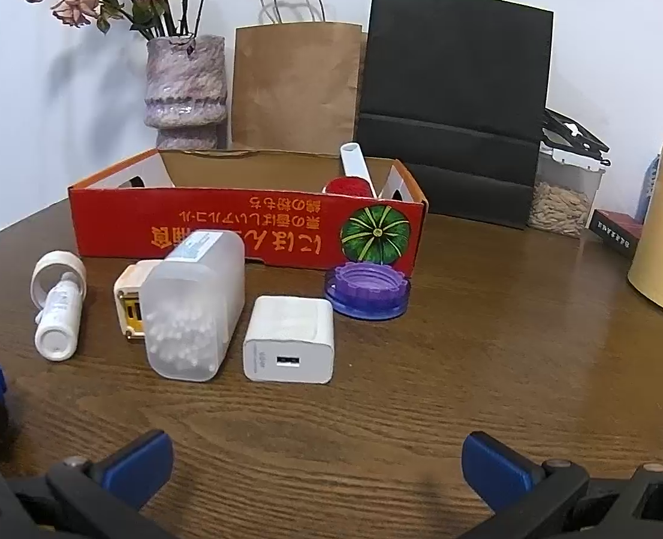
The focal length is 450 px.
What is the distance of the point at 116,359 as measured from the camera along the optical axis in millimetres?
252

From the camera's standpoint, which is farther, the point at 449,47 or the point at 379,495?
the point at 449,47

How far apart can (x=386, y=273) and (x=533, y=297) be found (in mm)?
156

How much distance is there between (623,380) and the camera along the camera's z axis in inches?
10.72

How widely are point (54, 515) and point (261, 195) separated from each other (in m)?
0.318

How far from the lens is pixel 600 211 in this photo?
0.619 metres

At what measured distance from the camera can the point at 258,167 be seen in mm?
581

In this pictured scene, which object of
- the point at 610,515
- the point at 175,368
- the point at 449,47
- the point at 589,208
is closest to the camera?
the point at 610,515

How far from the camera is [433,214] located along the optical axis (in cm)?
61.0

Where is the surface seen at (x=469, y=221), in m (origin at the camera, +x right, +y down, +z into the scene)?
(0.191, -0.070, 0.599)

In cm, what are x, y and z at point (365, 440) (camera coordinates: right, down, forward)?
(1.8, 8.5, 21.0)

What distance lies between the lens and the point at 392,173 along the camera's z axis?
0.555 meters

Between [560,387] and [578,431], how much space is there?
1.77 inches

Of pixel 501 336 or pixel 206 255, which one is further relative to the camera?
pixel 501 336

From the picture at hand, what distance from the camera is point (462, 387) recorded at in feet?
0.841

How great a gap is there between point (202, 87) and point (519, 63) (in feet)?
1.486

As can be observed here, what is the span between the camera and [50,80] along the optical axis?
2.457ft

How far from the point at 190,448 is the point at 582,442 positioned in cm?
21.5

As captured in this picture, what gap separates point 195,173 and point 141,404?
430 millimetres

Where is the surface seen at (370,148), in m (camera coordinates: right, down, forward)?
(0.055, -0.170, 0.605)

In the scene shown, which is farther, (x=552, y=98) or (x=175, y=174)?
(x=552, y=98)

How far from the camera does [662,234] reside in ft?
1.310

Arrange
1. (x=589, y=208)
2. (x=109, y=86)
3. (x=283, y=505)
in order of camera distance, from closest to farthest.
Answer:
1. (x=283, y=505)
2. (x=589, y=208)
3. (x=109, y=86)
